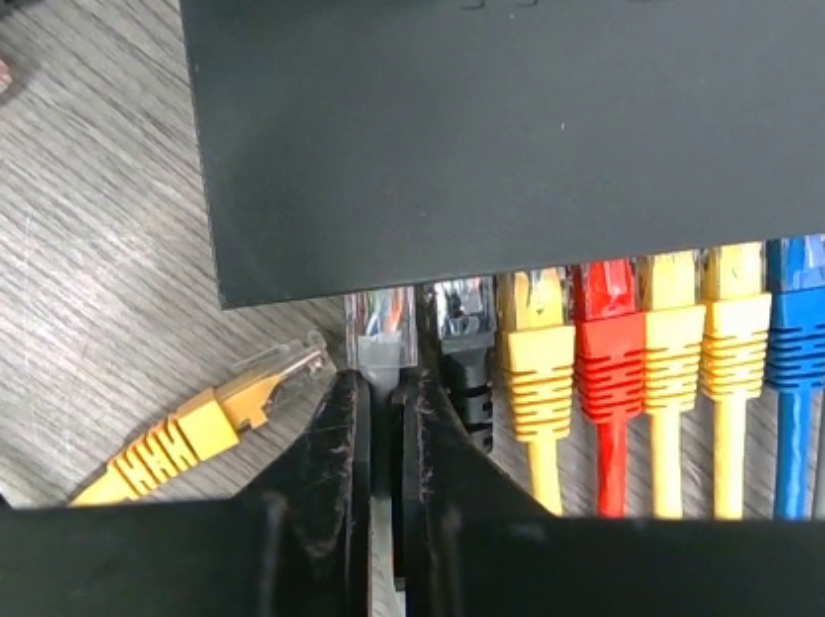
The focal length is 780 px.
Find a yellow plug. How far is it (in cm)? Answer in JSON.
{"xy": [539, 333], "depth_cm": 14.3}
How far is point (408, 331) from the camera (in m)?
0.136
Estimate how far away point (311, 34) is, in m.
0.122
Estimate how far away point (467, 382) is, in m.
0.144
